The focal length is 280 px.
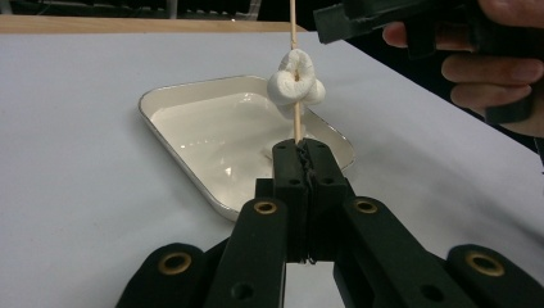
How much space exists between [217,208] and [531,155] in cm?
49.5

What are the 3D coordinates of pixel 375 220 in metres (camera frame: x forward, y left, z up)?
(0.069, -0.026, -0.016)

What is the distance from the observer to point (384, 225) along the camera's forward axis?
67 mm

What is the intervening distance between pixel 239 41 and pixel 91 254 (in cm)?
35.5

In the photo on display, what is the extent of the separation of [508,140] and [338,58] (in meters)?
0.304

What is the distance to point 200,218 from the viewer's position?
0.589ft

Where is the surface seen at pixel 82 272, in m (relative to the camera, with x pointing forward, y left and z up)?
(0.138, 0.095, -0.059)

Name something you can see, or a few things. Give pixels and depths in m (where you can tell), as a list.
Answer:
- thin wooden skewer (295,121)
- tray (212,135): 0.241 m

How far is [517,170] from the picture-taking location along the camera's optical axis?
0.367 meters

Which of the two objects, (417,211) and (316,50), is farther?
(316,50)

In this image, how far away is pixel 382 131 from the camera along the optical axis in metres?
0.339

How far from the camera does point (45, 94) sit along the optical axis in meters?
0.224

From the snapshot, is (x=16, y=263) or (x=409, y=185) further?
(x=409, y=185)

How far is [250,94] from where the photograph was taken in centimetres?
31.0

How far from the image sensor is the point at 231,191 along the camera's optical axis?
0.201 m

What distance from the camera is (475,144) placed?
390 millimetres

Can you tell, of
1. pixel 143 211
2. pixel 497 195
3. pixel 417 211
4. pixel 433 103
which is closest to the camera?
pixel 143 211

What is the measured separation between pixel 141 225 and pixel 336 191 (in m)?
0.133
